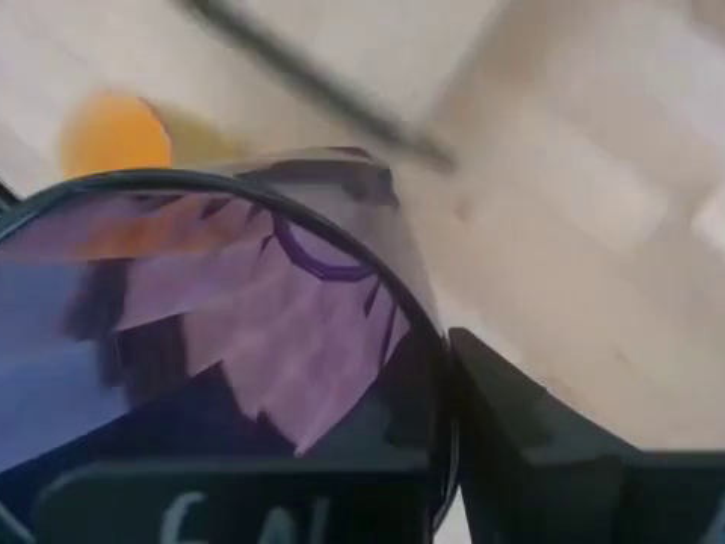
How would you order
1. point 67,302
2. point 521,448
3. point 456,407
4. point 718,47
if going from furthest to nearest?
point 718,47 > point 67,302 > point 456,407 > point 521,448

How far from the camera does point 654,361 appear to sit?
0.319 m

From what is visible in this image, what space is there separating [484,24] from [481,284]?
0.180 meters

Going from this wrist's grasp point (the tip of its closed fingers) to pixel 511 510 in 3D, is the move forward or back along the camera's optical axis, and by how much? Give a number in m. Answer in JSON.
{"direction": "back", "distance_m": 0.042}

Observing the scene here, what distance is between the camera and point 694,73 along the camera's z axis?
0.291 meters

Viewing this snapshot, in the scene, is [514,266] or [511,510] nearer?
[511,510]

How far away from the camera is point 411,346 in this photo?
0.091 meters

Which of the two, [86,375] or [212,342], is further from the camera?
[212,342]

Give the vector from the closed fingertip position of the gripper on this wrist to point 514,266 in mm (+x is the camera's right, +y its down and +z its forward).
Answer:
(90, -22, 233)

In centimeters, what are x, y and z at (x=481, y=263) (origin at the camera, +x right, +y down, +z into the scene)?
(8.6, -0.6, 34.8)

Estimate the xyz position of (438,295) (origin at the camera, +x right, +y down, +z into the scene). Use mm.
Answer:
(57, 17, 361)

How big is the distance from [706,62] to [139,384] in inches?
13.97

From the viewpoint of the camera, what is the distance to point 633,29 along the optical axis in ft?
0.980

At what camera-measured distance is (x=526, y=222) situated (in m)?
0.335

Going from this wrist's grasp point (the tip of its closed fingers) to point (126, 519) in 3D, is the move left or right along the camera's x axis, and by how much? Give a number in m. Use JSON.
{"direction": "left", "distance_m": 0.036}

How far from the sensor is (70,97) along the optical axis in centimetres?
43.5

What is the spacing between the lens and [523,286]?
34.1 centimetres

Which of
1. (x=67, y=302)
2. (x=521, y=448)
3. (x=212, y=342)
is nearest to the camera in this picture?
(x=521, y=448)

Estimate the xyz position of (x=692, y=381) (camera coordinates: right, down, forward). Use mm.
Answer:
(223, 74, 311)

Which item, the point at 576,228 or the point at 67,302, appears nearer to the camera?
the point at 67,302

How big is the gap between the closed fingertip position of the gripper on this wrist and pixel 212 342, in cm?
7.5

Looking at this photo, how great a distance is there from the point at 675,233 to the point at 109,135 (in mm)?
365

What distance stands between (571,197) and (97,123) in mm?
306

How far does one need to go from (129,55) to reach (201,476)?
1.508 feet

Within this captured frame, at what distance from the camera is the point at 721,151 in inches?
11.49

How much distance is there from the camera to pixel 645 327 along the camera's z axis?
31.8 centimetres

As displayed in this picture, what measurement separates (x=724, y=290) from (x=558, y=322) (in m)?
0.107
